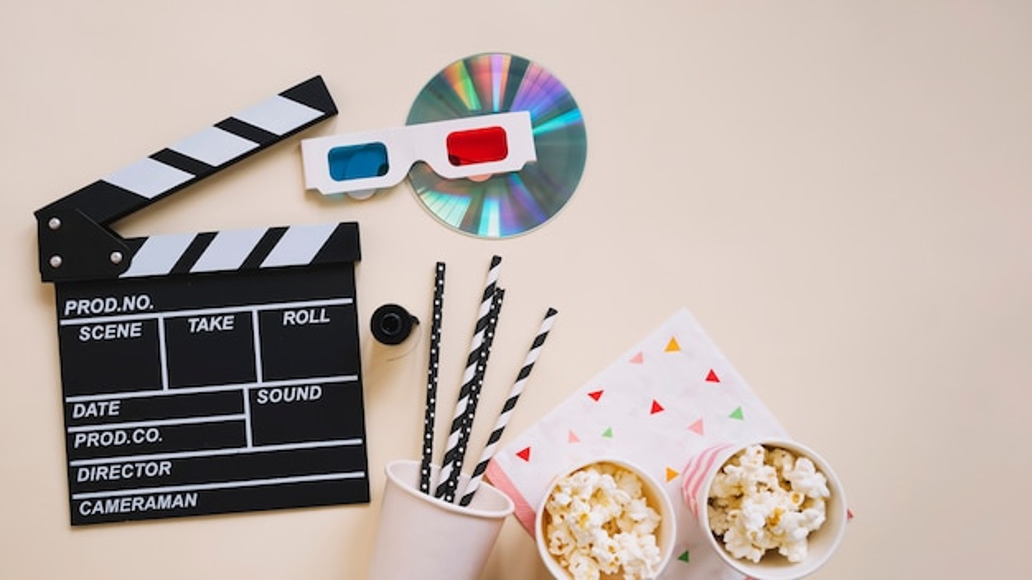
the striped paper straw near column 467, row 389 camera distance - 31.7 inches
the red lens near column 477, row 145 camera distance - 32.3 inches
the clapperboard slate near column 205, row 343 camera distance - 31.9 inches
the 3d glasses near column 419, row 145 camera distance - 32.1 inches
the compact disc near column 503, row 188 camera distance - 32.3 inches
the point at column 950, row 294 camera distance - 32.8 inches
